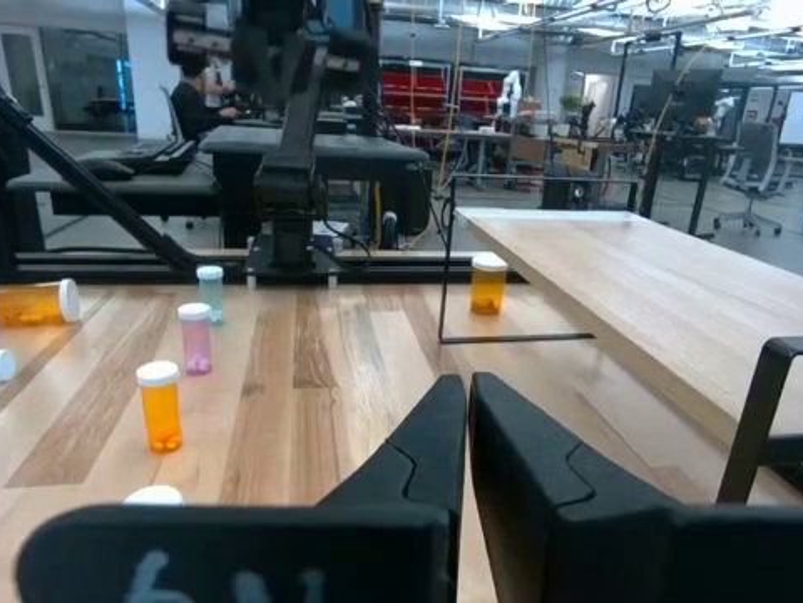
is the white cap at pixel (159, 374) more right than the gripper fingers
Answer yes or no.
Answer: no
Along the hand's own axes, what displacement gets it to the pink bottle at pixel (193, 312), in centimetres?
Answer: 20.6 cm left, then 11.6 cm down, then 34.1 cm forward
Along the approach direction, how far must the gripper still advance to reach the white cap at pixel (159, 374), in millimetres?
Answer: 230 mm
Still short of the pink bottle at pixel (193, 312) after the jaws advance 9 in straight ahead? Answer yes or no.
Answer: yes
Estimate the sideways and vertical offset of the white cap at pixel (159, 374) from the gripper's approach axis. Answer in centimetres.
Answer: 18.6 cm left, then 11.7 cm down
